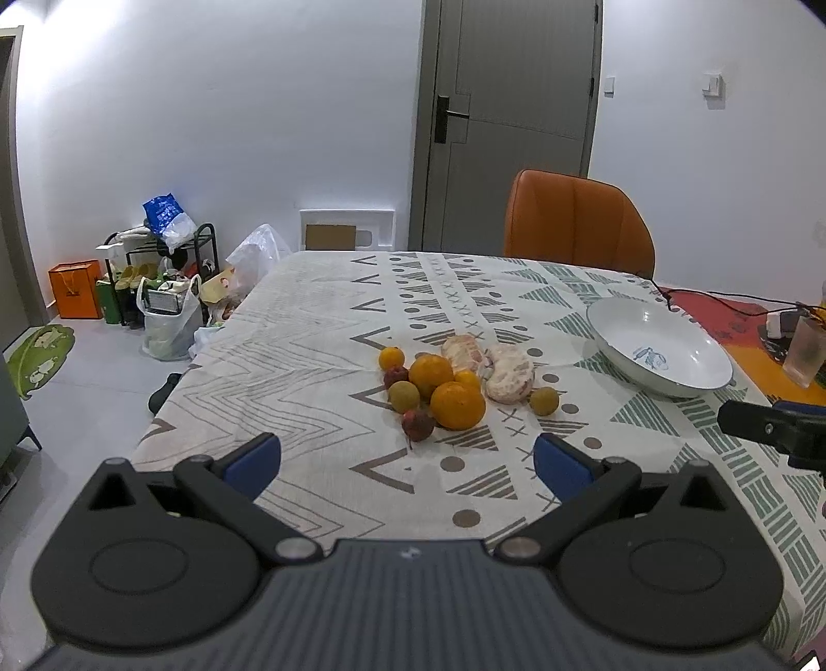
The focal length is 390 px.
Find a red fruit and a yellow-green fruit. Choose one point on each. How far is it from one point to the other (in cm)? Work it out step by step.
Red fruit: at (417, 425), depth ≈ 28.1 cm
Yellow-green fruit: at (402, 395), depth ≈ 30.8 cm
Gap across the image ≈ 2.2 cm
Depth gap = 30.8 − 28.1 = 2.7 cm
Distance = √(gap across the image² + depth gap²) = √(2.2² + 2.7²) = 3.5 cm
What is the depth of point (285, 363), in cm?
35.9
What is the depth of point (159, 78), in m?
1.256
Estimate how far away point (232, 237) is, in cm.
175.3
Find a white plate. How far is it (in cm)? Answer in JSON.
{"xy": [655, 346], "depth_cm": 43.4}
